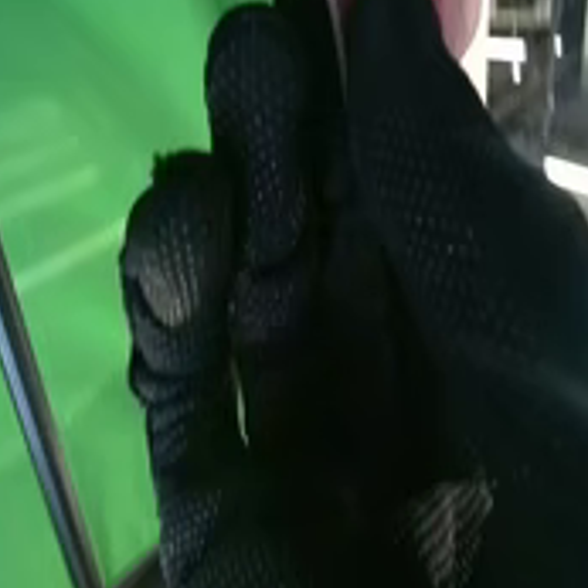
[request] Is the surface at (49, 246) out past 50 centimetres from the camera? Write 1 for yes and 0 for no.
[reply] 1
[request] From the camera's viewpoint, is the surface at (8, 8) closer in than the surface at (151, 15)? Write 1 for yes and 0 for no.
[reply] 1
[request] Find out if the surface at (107, 300) is farther than 70 centimetres from the camera
Write 1 for yes and 0 for no.
[reply] 1
[request] Quick one: depth of the surface at (56, 222)?
[reply] 98.9 centimetres.
[request] Is the separation between the surface at (110, 52) and the camera under 70 centimetres? Write 1 for yes and 0 for no.
[reply] 0
[request] i need the depth for the surface at (96, 76)
[reply] 98.6 centimetres.
